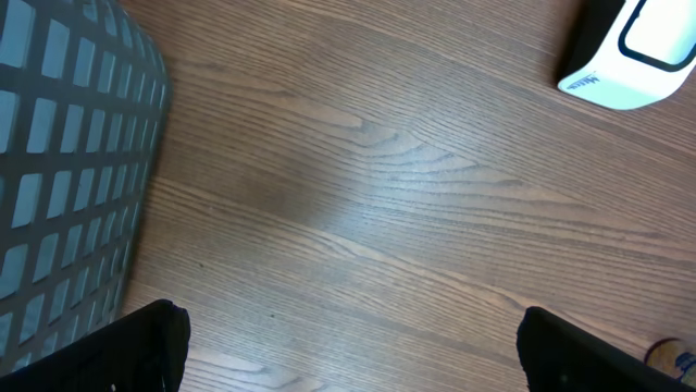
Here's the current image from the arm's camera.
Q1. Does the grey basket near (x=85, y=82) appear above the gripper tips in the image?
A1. yes

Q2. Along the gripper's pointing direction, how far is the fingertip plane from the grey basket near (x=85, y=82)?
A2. around 0.12 meters

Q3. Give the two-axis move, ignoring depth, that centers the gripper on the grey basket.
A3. 0.14 meters left, then 0.04 meters up

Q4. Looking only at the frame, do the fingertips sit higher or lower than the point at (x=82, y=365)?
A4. higher

